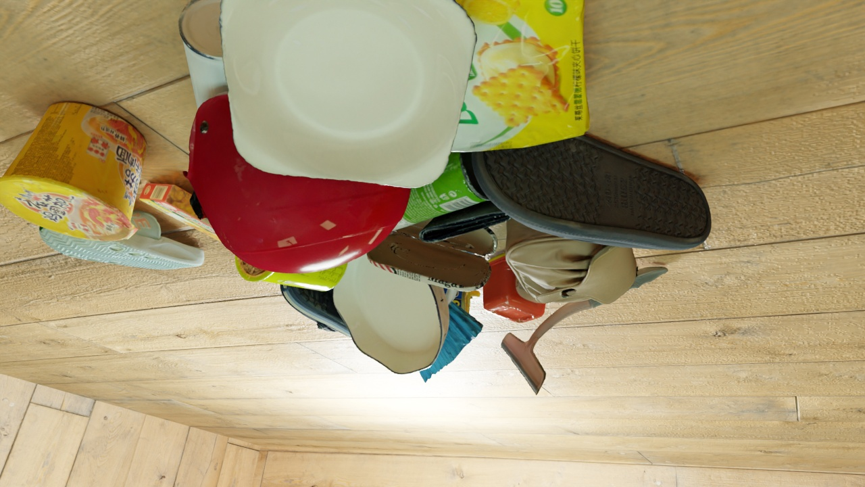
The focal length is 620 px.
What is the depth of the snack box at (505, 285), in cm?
88.3
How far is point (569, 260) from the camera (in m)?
0.707
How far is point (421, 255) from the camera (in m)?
0.729
